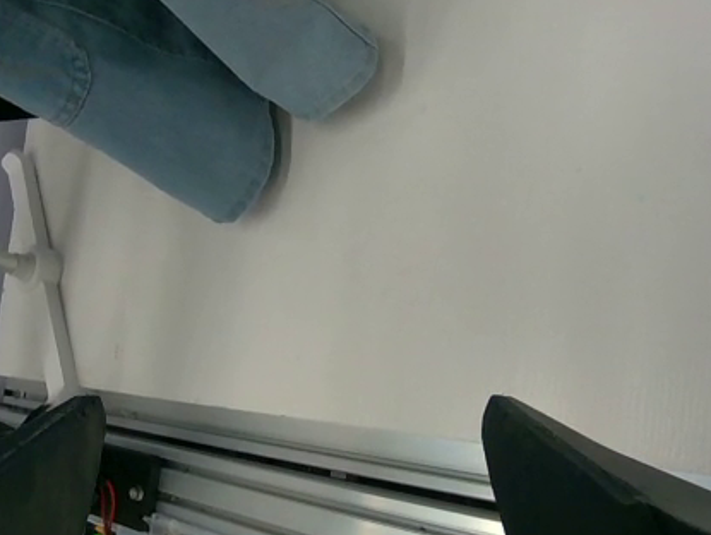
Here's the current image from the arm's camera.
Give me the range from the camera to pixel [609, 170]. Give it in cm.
40.9 centimeters
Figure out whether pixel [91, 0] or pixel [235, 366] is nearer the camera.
pixel [91, 0]
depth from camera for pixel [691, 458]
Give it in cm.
35.1 centimeters
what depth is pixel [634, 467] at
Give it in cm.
10.3 centimeters
